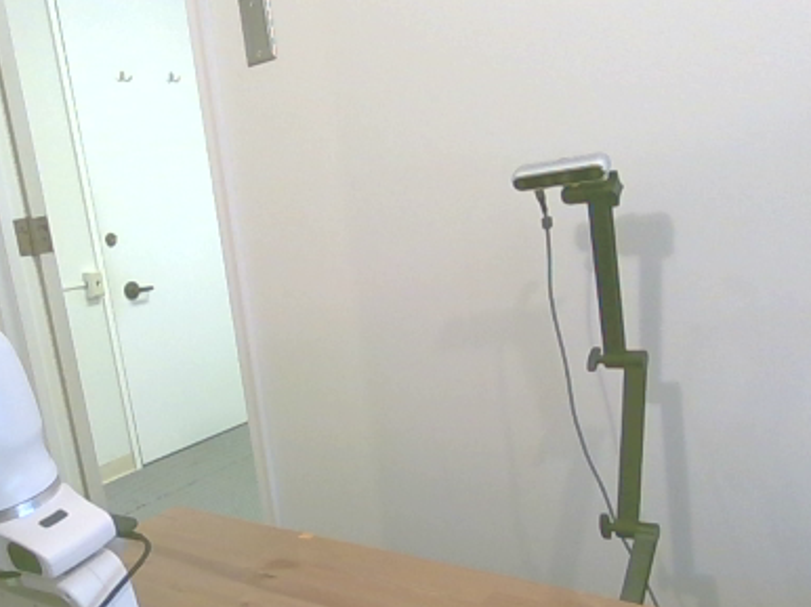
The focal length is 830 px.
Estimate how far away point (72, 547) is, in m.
0.587
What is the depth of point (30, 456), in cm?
60.8
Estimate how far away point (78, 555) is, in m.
0.589
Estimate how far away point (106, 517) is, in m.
0.615
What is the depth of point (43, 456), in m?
0.623
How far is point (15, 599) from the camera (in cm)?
65.7
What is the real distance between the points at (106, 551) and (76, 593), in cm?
4.1
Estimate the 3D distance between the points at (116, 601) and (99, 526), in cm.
5.7
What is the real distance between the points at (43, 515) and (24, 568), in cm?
4.0
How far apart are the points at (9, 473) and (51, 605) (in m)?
0.108
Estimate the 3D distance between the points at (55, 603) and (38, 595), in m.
0.024
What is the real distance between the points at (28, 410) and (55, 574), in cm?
12.0
